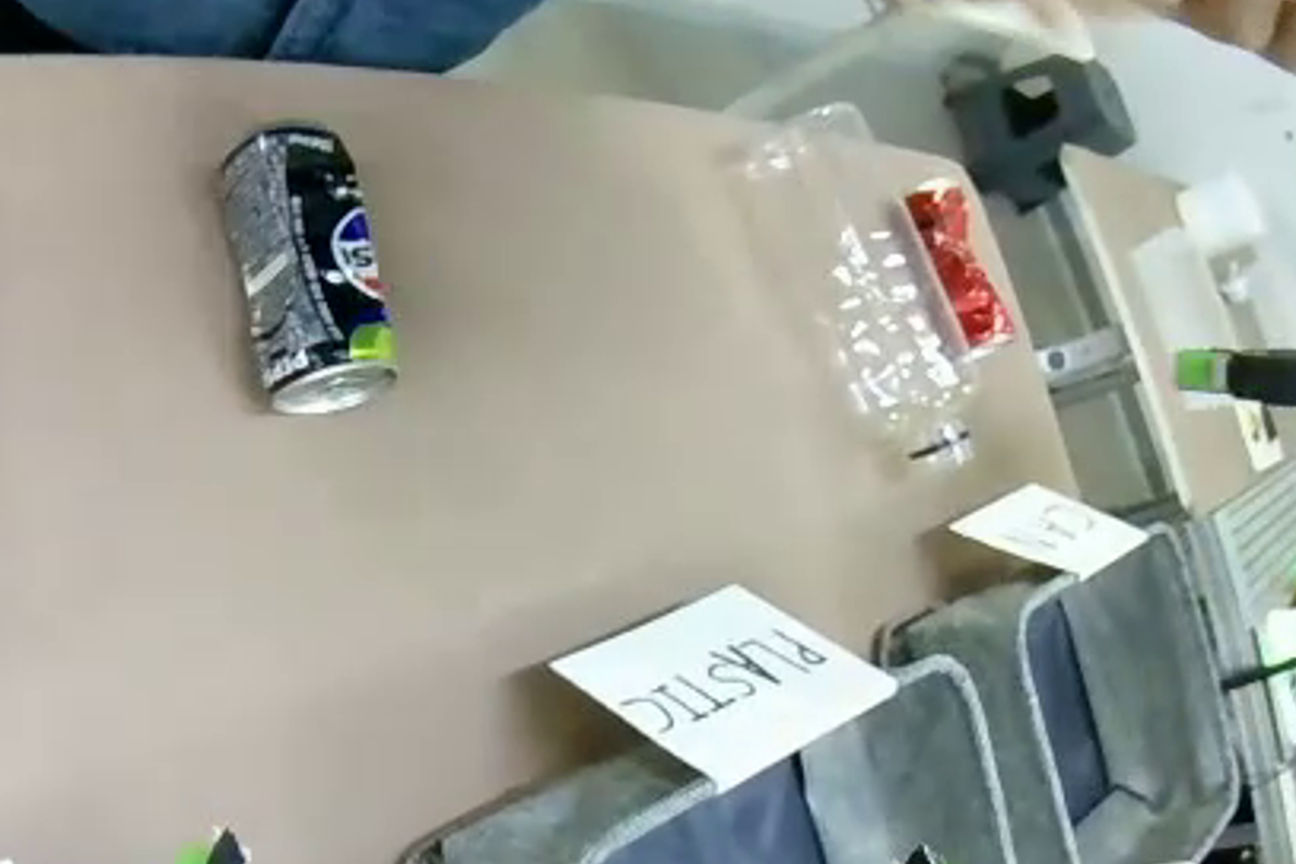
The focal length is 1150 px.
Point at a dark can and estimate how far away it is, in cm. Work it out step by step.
Position in the image: (300, 230)
Edges: (242, 283), (375, 254)
Size in the image = √((375 - 242)² + (283 - 254)²) = 136 px
Actual size ≈ 5.5 cm
Depth = focal length × actual size / size in the image = 1150 × 5.5 / 136 = 46.5 cm
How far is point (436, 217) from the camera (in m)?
0.527
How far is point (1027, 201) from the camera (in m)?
2.845
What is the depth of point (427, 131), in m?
0.536
